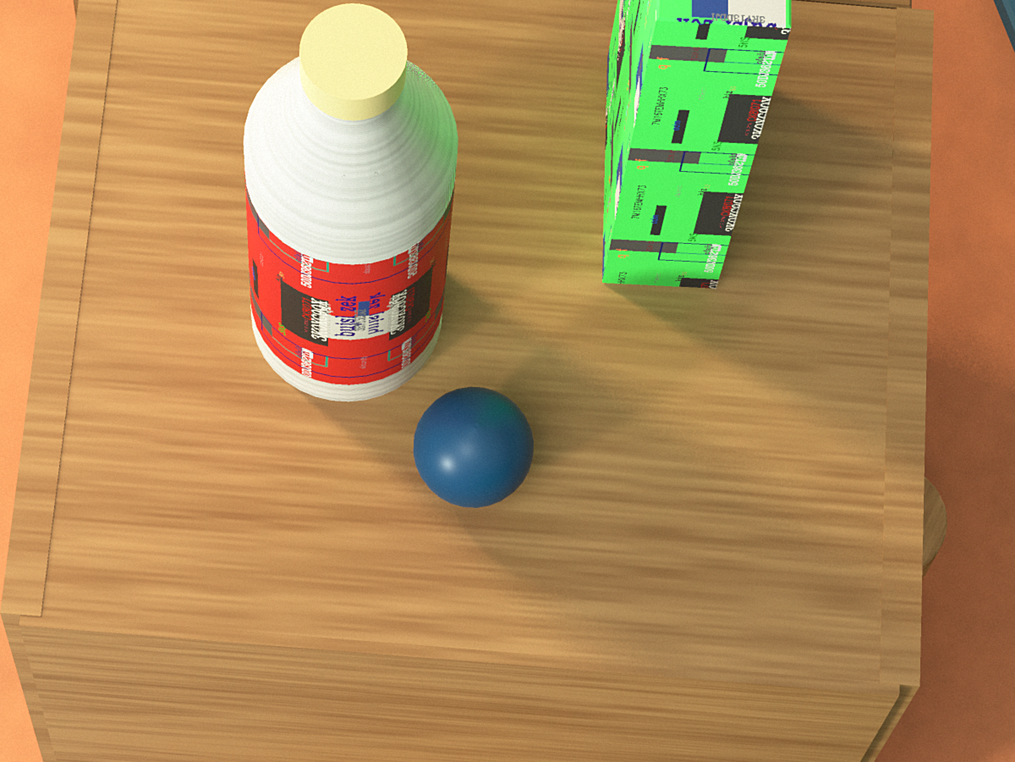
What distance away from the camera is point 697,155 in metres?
1.012

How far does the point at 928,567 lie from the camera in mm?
1338

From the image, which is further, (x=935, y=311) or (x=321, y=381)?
(x=935, y=311)

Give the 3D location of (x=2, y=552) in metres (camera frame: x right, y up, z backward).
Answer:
(-0.209, -0.071, -1.373)

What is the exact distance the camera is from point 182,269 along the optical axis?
3.607 feet

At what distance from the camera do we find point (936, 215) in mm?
1454

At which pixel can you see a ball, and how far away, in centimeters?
[473, 447], 104.2 centimeters

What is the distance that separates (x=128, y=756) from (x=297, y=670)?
139 mm

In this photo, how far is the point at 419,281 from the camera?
39.95 inches

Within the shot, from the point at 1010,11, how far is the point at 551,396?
1.551 feet

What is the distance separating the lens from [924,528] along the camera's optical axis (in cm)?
132.6

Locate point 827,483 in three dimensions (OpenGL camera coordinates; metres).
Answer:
(0.105, -0.033, -1.084)

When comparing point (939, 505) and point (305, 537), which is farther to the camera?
point (939, 505)

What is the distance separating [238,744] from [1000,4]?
0.537m

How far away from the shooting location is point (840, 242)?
3.662 feet

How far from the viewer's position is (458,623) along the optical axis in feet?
3.476

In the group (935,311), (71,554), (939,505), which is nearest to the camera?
(71,554)

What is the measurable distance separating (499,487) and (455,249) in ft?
0.322
